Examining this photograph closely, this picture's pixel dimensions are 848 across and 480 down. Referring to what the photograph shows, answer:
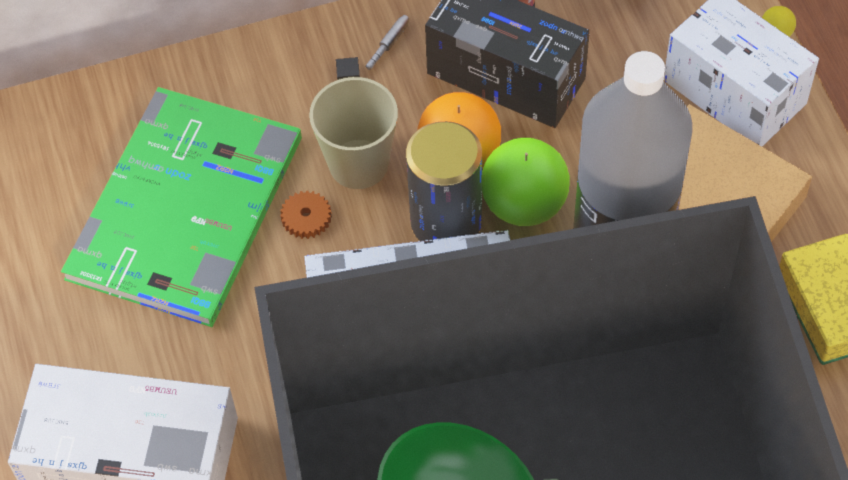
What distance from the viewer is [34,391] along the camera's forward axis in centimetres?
156.6

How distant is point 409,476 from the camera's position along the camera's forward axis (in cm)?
149.4

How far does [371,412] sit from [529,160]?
10.44 inches

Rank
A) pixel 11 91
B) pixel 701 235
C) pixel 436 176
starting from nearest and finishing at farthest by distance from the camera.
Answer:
pixel 701 235 → pixel 436 176 → pixel 11 91

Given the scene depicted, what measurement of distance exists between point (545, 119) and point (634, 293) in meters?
0.27

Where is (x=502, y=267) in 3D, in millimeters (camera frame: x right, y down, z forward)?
(62, 22, 1464)

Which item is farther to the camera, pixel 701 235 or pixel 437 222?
pixel 437 222

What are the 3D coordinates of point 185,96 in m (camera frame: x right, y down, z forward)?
(-0.228, -0.137, 1.772)

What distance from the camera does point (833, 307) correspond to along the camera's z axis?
1613mm

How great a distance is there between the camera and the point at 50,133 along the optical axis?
177.4 centimetres

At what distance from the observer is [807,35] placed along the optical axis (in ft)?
8.83

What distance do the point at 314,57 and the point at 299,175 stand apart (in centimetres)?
13.7

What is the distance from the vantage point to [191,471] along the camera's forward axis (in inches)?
60.05

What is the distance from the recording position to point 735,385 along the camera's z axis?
1613 millimetres

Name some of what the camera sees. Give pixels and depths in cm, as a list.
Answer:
- book (183,206): 170.9 cm
- box (739,69): 170.0 cm

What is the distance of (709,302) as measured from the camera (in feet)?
5.21

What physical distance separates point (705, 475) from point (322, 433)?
330 millimetres

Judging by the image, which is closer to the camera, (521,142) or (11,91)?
(521,142)
